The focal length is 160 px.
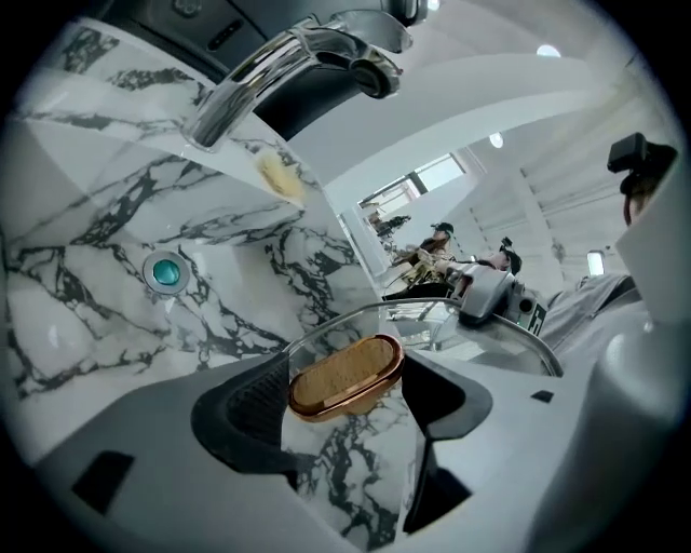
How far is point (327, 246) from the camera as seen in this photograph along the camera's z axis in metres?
0.29

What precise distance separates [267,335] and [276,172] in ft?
0.86

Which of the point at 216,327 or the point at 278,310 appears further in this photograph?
the point at 278,310

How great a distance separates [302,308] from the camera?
31.4 centimetres

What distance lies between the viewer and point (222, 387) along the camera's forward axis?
53mm

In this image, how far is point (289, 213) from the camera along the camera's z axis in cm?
26.4

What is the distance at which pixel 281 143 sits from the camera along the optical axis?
8.12 inches

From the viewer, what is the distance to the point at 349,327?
0.29 m

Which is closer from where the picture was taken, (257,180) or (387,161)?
(257,180)

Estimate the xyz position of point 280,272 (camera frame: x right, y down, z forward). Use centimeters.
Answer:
(-13.1, -0.4, 32.7)

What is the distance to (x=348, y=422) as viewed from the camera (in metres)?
0.17

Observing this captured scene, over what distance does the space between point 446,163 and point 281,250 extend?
5.71m

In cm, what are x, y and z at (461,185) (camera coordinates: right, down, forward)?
(322.0, -243.9, 353.9)

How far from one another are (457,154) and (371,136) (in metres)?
5.58

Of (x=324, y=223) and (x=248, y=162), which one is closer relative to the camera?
(x=248, y=162)

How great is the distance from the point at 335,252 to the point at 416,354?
0.721 ft

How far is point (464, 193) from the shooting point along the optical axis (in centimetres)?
349.7
